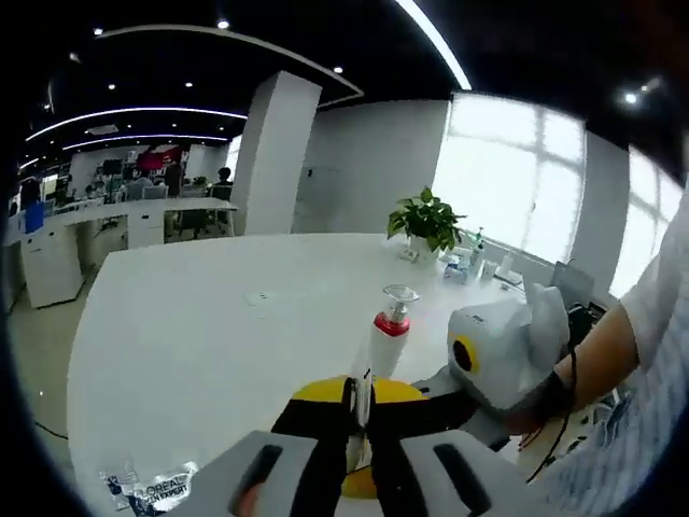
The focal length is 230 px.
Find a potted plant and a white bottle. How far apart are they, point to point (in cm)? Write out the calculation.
Potted plant: at (424, 218), depth ~ 102.0 cm
White bottle: at (391, 323), depth ~ 25.9 cm
Offset across the image ~ 42.7 cm
Depth offset = 102.0 - 25.9 = 76.1 cm
Distance = sqrt(offset across the image**2 + depth offset**2) = sqrt(42.7**2 + 76.1**2) = 87.3 cm
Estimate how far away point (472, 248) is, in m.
1.142
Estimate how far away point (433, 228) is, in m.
1.011
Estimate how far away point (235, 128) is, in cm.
403.5
